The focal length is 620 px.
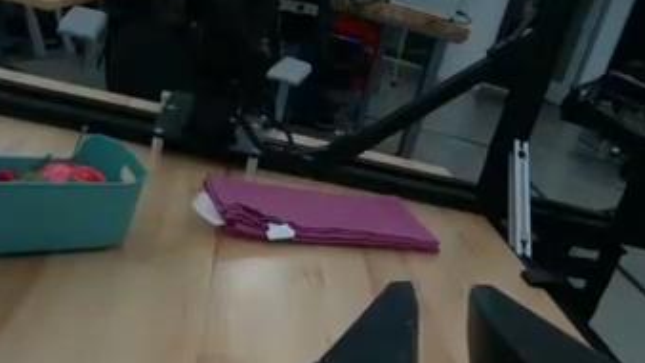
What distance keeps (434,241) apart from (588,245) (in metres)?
0.32

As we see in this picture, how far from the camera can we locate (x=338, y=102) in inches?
128.41

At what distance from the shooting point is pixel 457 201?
2.619 feet

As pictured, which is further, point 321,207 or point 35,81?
point 35,81

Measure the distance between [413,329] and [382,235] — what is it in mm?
530

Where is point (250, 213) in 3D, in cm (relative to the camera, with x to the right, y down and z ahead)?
(-6.3, 2.9, 56.5)

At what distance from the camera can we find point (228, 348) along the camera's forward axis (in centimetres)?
40.2

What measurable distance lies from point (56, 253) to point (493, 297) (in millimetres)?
426

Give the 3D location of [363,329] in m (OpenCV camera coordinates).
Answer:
(0.006, 0.021, 0.085)

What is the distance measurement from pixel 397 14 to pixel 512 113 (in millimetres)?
1683

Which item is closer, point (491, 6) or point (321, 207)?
point (321, 207)

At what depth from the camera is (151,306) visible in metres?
0.43

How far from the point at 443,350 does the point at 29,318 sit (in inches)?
11.09

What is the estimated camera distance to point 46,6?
1822 millimetres

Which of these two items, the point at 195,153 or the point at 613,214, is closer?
the point at 195,153

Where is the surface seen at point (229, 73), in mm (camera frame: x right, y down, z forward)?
(-101, -120, 713)

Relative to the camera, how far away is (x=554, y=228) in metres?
0.81

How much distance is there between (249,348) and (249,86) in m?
0.40

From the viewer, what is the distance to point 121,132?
0.72m

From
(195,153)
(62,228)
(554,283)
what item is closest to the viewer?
(62,228)

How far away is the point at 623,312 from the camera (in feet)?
8.72

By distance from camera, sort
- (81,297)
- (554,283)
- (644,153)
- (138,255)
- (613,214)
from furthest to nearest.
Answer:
(613,214) → (644,153) → (554,283) → (138,255) → (81,297)

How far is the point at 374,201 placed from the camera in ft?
2.30
